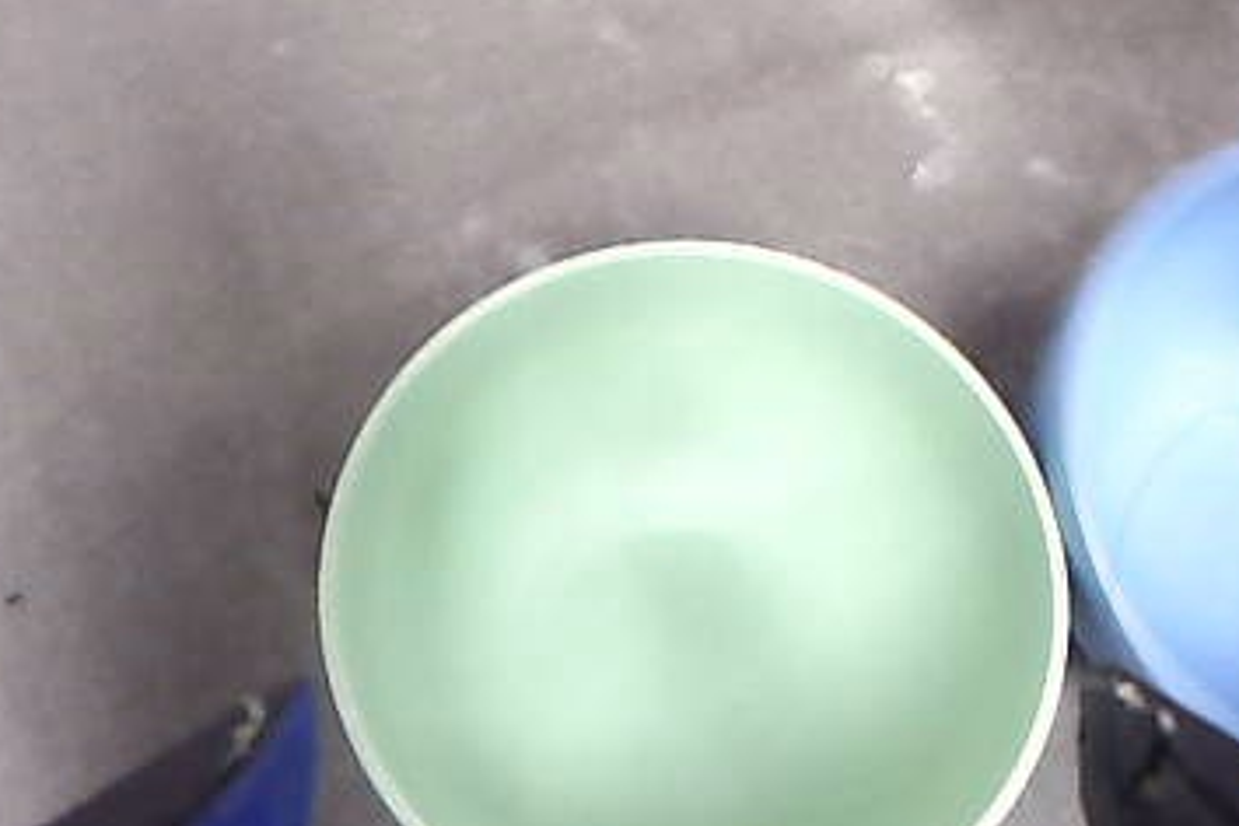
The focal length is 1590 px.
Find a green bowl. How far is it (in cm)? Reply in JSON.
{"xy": [694, 593], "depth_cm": 39.1}
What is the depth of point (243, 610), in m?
0.39
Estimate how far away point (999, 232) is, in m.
0.45
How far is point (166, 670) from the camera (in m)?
0.38
